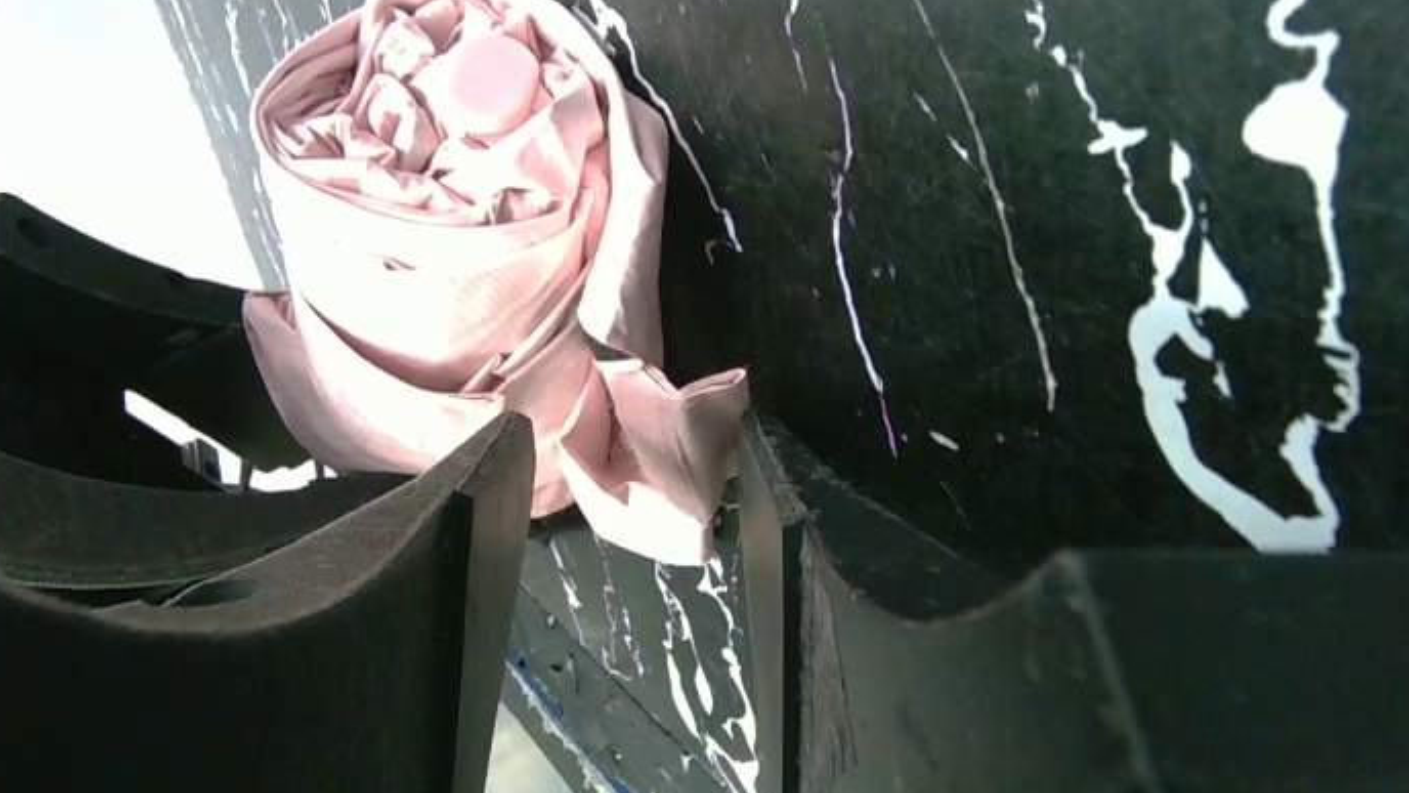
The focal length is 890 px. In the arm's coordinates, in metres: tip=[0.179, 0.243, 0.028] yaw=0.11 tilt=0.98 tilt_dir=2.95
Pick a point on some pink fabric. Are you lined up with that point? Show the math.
Pink fabric: at (457, 138)
Going straight down, the gripper lands at: (654, 421)
Error right in the picture ≈ -0.029 m
Error up in the picture ≈ 0.045 m
Picture right, in the arm's axes = (cos(yaw), sin(yaw)) = (cos(0.11), sin(0.11)) = (0.994, 0.110)
Picture up, in the arm's axes = (-sin(yaw), cos(yaw)) = (-0.110, 0.994)
Move = error right × picture right + error up × picture up = -0.029 × (0.994, 0.110) + 0.045 × (-0.110, 0.994) = (-0.034, 0.042) m
New position = tip + move = (0.179, 0.243) + (-0.034, 0.042) = (0.145, 0.285) m
Distance to move = √((-0.034)² + 0.042²) = 0.054 m
Lined up (within 0.02 m)? 0.054 ≥ 0.02, so no
